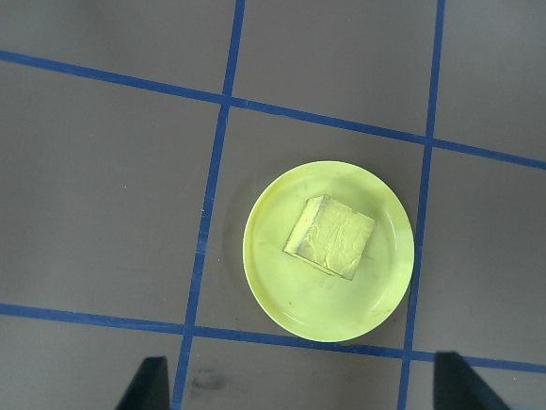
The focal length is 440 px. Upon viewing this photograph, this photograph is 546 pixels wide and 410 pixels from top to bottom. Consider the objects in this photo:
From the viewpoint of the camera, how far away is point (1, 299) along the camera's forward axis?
39.6cm

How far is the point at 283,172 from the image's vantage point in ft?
1.513

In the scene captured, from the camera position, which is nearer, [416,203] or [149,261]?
[149,261]

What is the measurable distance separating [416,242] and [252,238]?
18.5 cm

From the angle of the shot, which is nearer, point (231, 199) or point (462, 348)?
point (231, 199)

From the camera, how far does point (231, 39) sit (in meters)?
0.459

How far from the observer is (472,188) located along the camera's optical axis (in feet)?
1.661

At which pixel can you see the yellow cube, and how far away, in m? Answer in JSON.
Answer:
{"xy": [330, 237], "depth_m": 0.403}

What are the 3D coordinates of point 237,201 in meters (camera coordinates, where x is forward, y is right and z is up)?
(0.448, -0.036, 0.004)

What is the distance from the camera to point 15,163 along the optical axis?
40.7 cm

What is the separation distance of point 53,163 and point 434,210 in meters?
0.404

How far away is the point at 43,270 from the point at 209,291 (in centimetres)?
15.7

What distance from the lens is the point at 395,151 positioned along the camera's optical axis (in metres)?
0.489

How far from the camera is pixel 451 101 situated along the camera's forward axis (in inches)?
20.01

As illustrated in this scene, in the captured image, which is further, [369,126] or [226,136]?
[369,126]

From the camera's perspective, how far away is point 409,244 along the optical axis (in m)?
0.469

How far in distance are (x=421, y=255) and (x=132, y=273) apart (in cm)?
30.9

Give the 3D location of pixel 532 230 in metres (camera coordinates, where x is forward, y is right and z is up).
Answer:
(0.519, 0.307, -0.030)
